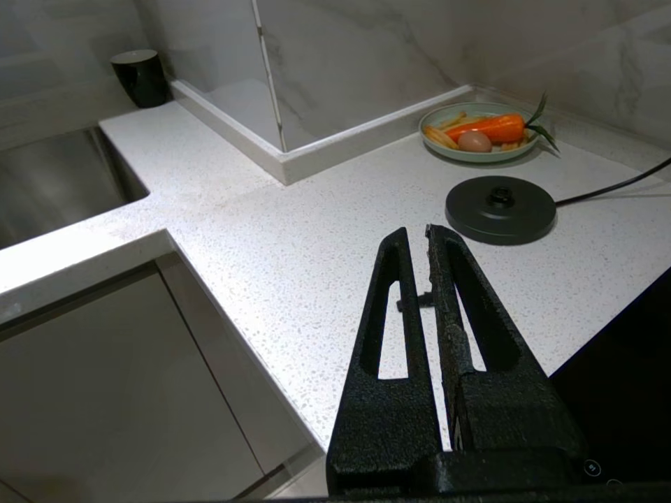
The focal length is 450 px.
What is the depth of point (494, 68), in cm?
80.6
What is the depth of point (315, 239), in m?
0.574
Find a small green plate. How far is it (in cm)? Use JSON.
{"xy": [476, 109], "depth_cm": 81.6}
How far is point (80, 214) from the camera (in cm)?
98.6
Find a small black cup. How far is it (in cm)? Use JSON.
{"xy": [134, 63], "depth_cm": 89.5}
